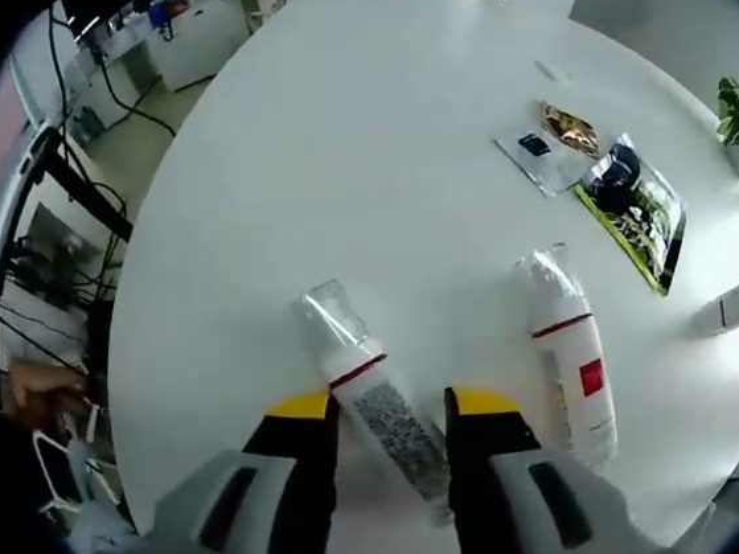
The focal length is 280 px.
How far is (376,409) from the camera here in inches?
4.52

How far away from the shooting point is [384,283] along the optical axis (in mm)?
147

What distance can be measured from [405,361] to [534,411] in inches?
2.98

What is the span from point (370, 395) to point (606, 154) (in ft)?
0.925

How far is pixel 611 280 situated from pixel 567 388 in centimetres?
9.1

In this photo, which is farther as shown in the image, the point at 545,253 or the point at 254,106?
the point at 254,106

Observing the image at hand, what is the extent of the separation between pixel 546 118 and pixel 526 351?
212 millimetres

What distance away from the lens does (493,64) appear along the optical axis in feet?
0.758

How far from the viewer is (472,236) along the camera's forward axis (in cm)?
15.3

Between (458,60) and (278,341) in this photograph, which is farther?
(458,60)

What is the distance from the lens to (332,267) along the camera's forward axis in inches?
6.04

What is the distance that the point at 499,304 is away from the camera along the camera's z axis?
0.137m

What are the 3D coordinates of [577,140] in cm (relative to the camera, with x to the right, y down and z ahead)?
(18.5, -12.1, 17.7)

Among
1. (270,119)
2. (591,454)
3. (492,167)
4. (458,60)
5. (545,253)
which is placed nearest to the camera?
(591,454)

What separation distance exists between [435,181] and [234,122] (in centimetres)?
20.1

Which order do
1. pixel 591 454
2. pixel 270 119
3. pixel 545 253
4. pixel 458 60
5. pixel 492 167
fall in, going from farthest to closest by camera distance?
1. pixel 458 60
2. pixel 270 119
3. pixel 492 167
4. pixel 545 253
5. pixel 591 454

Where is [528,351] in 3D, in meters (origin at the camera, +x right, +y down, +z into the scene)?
(0.083, 0.040, 0.126)

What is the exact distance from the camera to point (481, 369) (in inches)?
4.98

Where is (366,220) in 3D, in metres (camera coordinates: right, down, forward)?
(-0.002, -0.033, 0.162)

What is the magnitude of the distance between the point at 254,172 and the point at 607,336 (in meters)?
0.267

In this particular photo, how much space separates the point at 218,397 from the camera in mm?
132

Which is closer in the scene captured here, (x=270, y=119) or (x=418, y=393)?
(x=418, y=393)

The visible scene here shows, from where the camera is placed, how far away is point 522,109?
19.6 cm
